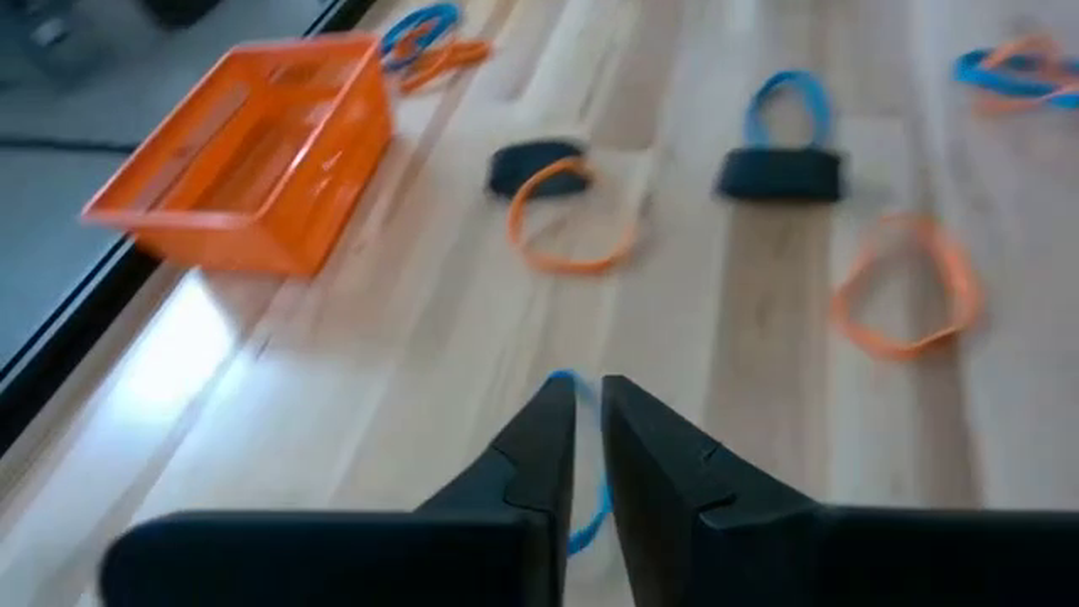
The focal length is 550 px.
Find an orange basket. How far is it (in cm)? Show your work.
Location: (233, 193)
Edge pixels: (188, 264), (310, 41)
Size in the image = √((310 - 188)² + (264 - 41)²) = 254 px
Actual size ≈ 15.2 cm
Depth = focal length × actual size / size in the image = 550 × 15.2 / 254 = 32.9 cm
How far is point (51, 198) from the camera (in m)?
2.100
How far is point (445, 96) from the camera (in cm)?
36.8
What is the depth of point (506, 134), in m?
0.331
